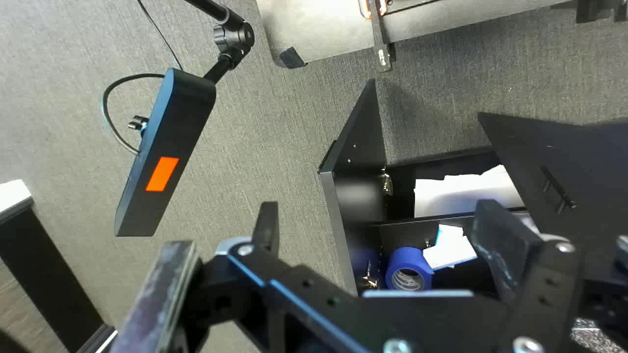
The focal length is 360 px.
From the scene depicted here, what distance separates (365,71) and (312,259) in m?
0.946

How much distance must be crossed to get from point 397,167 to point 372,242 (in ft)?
1.730

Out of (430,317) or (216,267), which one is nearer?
(430,317)

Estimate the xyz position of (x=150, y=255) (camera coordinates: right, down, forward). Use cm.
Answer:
(-95.2, 44.8, 207.6)

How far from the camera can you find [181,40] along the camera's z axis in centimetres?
146.4

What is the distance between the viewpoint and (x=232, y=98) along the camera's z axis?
1525mm

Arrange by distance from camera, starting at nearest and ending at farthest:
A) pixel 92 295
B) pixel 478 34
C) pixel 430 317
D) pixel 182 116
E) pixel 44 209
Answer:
pixel 430 317 → pixel 182 116 → pixel 478 34 → pixel 44 209 → pixel 92 295

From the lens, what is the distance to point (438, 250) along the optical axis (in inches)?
36.88

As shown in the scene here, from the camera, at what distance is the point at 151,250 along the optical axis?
6.756ft

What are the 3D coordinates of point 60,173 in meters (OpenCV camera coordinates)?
(-1.402, -0.027, 1.978)

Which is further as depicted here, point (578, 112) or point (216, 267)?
point (578, 112)

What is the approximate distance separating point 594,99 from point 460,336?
1.429 meters

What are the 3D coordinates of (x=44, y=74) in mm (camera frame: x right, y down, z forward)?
(-1289, -495, 1714)

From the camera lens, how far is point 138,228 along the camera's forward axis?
33.9 centimetres

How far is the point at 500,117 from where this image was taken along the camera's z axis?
3.935 ft

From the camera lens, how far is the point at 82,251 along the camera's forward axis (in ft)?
7.319

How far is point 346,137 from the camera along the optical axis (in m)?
0.707

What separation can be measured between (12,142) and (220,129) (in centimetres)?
128.7

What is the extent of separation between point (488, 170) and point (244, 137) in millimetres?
984

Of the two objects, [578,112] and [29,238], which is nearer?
[578,112]

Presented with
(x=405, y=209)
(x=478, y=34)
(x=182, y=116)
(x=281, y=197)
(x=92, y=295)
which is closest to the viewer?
(x=182, y=116)

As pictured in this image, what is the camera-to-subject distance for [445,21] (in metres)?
0.466

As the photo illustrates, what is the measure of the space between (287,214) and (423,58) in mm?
903
